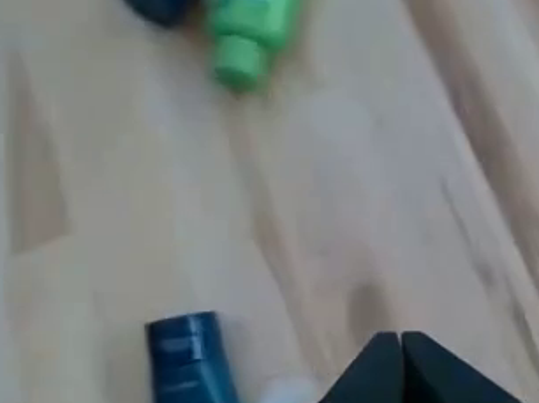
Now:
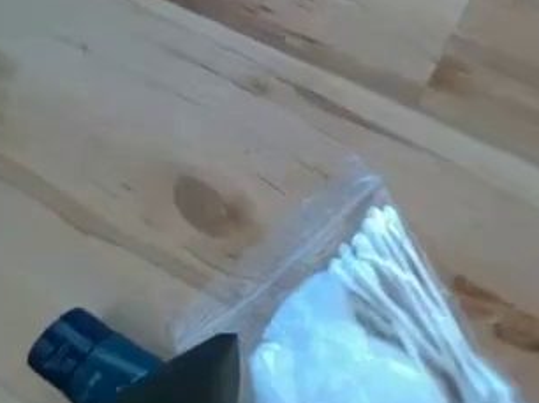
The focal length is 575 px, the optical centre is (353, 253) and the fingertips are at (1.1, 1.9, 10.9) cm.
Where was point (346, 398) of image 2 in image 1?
out of view
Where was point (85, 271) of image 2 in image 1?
[235, 285]
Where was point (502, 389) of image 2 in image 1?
out of view
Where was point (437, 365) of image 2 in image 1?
out of view
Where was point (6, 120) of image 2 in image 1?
[280, 116]
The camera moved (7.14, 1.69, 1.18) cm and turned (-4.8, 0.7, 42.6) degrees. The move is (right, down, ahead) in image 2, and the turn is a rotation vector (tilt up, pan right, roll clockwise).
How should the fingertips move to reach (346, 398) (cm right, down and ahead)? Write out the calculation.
Same point in image 1: out of view, so can't triangulate
Depth by eye ≈ 17.6 cm
Right of the camera = (x - centre x) × depth / focal length = (346 - 353) × 17.6 / 575 = -0.2 cm
Down from the camera = (y - centre y) × depth / focal length = (398 - 253) × 17.6 / 575 = 4.4 cm
Offset = (right, down, depth) - fingertips = (-0.2, 4.4, 17.6) - (1.1, 1.9, 10.9) = (-1.3, 2.5, 6.7) cm
Between the fingers? no
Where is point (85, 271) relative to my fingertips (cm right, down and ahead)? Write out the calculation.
Same point in image 1: (235, 285)
Lens distortion: small
Corrected for the turn = (235, 285) rotated by (4.8, -0.7, -42.6) degrees = (265, 315)
Parallax in x = 265 - 85 = 180 px
Pixels from centre = 265 - 353 = -88 px
Depth = (focal length × move right - pixels from centre × move ahead) / parallax = (575 × 7.14 - (-88) × 1.18) / 180 = (4105.5 - (-103.84)) / 180 = 4209.34 / 180 = 23.4 cm
Right of the camera = (x - centre x) × depth / focal length = (85 - 353) × 23.4 / 575 = -10.9 cm
Down from the camera = (y - centre y) × depth / focal length = (271 - 253) × 23.4 / 575 = 0.7 cm
Offset = (right, down, depth) - fingertips = (-10.9, 0.7, 23.4) - (1.1, 1.9, 10.9) = (-12.0, -1.2, 12.5) cm
Between the fingers? no
